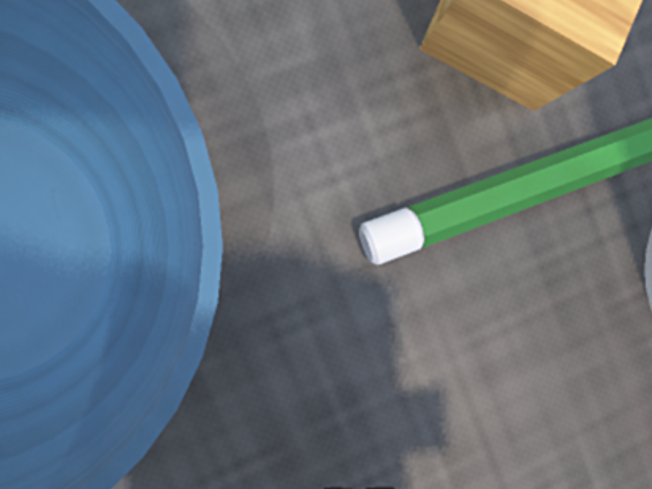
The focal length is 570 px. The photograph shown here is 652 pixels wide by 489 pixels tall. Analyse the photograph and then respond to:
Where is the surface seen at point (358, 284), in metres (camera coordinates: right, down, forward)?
(0.008, 0.009, 0.134)

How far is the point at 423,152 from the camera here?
137mm

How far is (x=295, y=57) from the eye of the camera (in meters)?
0.135

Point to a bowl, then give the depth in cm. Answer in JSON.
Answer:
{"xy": [11, 244], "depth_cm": 12.2}

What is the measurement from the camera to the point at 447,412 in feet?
0.444

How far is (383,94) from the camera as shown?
0.137 meters

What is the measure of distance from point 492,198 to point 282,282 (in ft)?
0.170

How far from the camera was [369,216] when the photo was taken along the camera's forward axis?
13.5cm

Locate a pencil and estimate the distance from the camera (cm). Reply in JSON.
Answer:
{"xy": [570, 170], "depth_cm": 13.2}

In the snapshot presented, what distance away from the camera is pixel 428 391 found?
0.135 meters

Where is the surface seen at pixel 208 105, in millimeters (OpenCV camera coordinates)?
(-26, -31, 132)

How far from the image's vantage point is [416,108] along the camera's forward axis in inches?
5.42

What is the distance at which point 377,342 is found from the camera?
0.439 feet

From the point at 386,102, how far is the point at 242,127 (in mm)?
34
